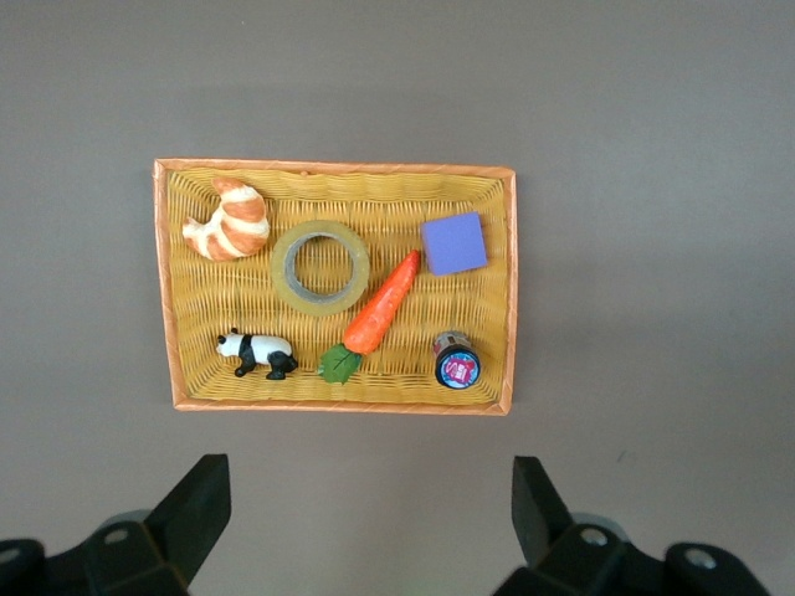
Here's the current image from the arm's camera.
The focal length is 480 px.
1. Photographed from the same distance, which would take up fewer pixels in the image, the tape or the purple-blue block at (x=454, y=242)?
The purple-blue block
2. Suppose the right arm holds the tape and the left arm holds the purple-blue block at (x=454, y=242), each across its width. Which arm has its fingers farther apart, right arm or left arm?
Right arm
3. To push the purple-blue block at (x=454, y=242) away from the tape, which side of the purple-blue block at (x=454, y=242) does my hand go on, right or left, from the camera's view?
Left
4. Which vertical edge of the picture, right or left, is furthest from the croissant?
Right
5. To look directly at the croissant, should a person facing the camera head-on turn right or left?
Right
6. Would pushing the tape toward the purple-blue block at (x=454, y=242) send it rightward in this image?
Yes
